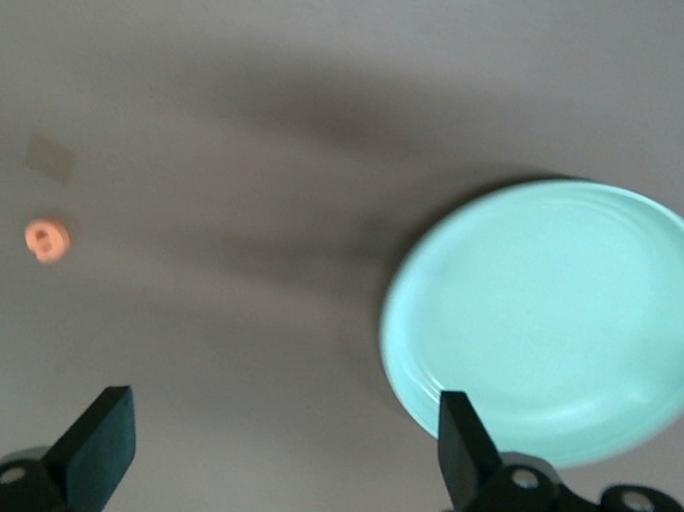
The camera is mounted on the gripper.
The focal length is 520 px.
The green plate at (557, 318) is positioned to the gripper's right.
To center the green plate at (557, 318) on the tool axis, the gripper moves 15.8 centimeters right and 2.6 centimeters down.
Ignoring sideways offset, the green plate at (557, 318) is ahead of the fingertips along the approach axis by 15.8 centimeters.
